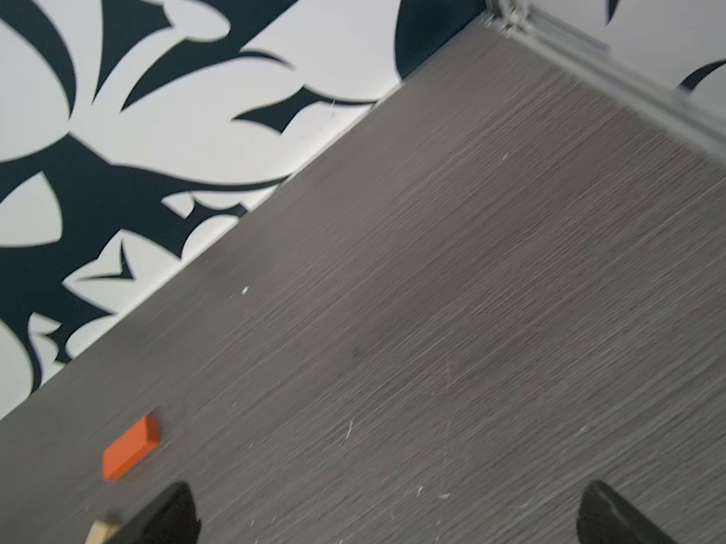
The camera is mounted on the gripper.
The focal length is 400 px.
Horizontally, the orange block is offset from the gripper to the left.
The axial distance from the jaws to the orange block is 0.228m.
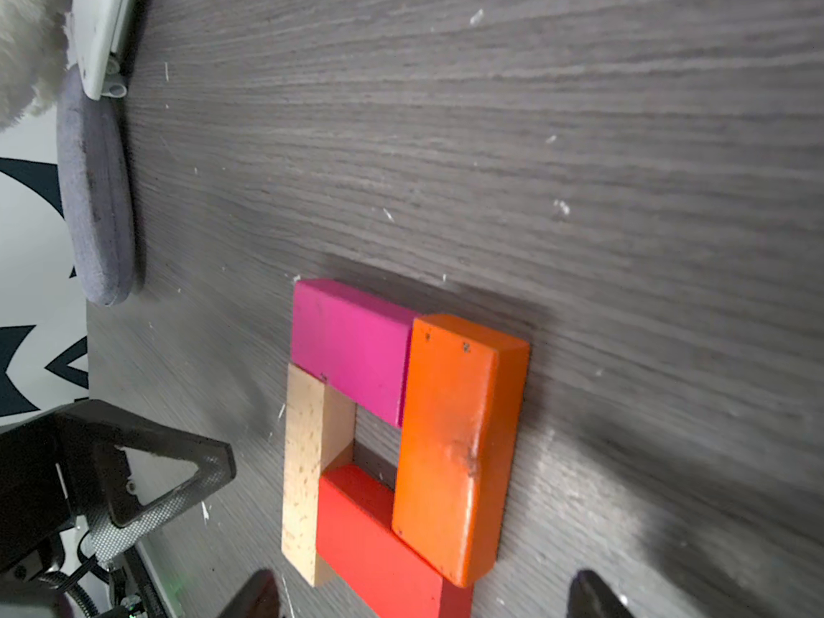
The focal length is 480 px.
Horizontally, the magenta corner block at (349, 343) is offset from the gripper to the left.
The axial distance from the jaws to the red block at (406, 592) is 0.028m.
